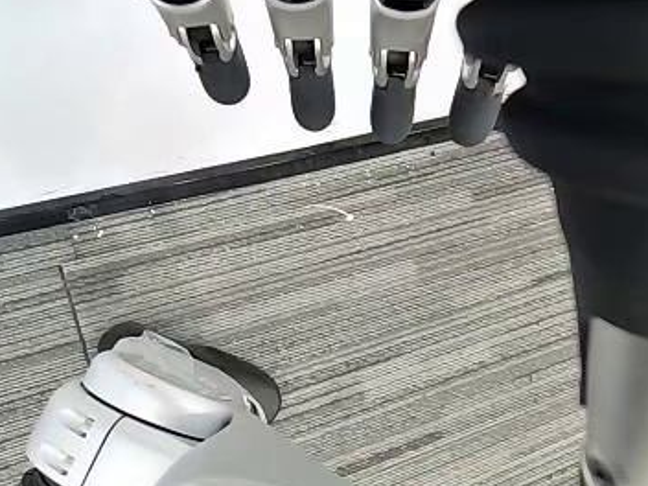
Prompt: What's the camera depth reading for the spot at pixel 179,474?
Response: About 14.5 cm.

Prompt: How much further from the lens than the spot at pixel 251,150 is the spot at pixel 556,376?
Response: About 13.8 cm.

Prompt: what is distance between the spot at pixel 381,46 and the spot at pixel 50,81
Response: About 39.0 cm.

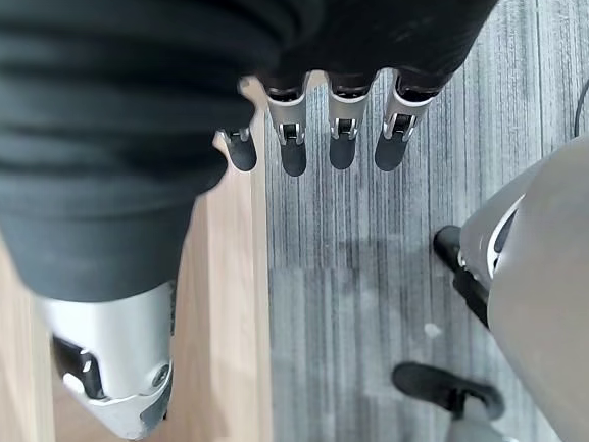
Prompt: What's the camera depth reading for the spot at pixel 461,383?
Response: About 57.3 cm.

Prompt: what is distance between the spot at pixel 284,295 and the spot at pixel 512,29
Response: About 63.0 cm.

